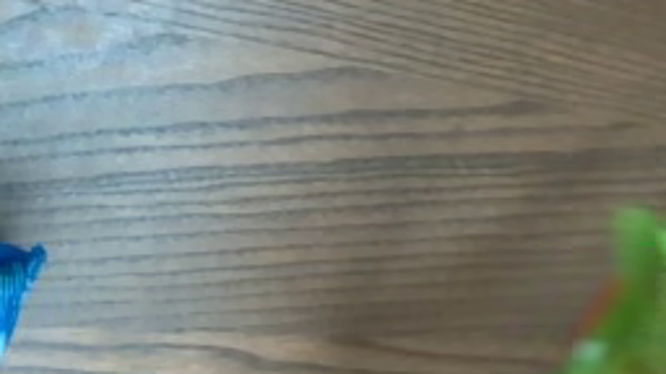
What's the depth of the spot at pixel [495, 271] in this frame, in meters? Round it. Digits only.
0.42
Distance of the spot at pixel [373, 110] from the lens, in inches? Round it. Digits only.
15
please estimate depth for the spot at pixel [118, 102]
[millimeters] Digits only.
323
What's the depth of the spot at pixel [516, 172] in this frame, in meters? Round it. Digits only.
0.42
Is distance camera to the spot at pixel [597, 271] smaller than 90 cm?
Yes
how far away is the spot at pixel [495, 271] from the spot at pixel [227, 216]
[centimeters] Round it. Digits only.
15
